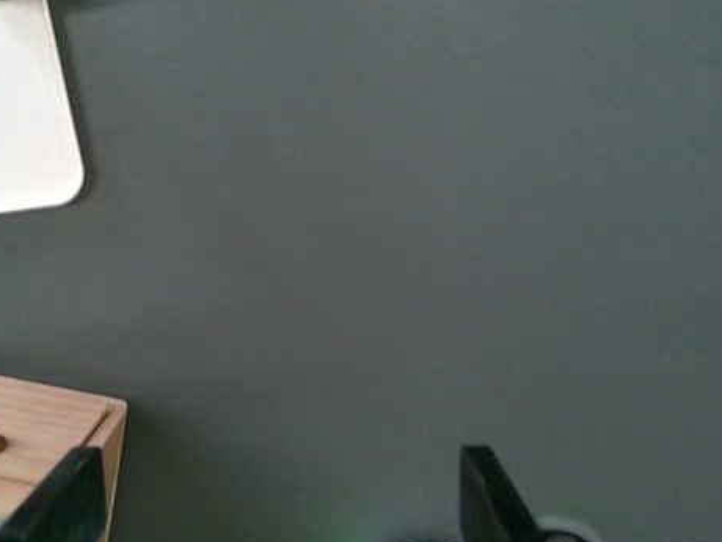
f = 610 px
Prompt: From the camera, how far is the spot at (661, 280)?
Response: It's about 0.667 metres away.

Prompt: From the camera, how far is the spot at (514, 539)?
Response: It's about 0.106 metres away.

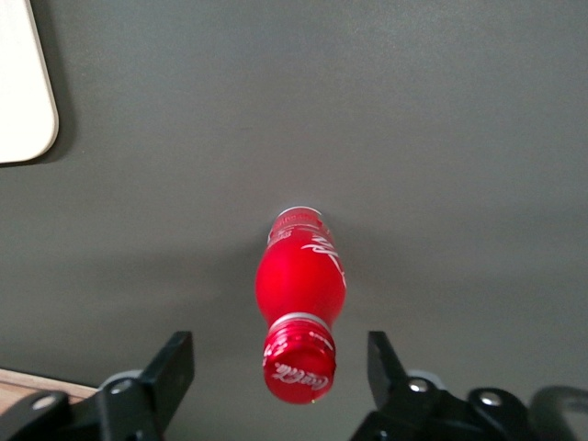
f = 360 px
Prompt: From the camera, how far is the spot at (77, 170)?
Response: It's about 0.288 metres away.

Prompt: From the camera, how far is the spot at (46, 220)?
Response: It's about 0.296 metres away.

